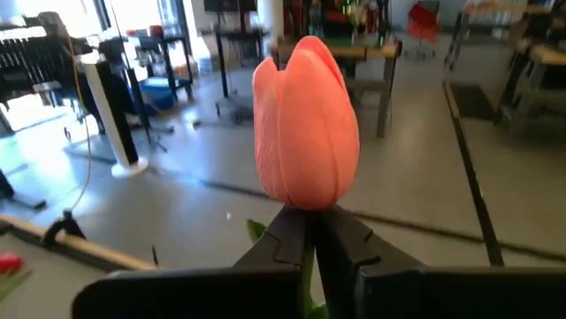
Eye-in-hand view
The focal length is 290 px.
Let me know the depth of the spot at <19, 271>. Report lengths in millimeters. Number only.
546
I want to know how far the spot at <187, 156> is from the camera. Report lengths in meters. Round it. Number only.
2.77
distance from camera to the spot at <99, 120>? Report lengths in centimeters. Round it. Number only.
241
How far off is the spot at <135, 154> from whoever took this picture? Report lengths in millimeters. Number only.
2546
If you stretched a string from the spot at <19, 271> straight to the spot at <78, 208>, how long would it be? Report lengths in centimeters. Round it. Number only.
187
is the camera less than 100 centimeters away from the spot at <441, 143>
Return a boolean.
false
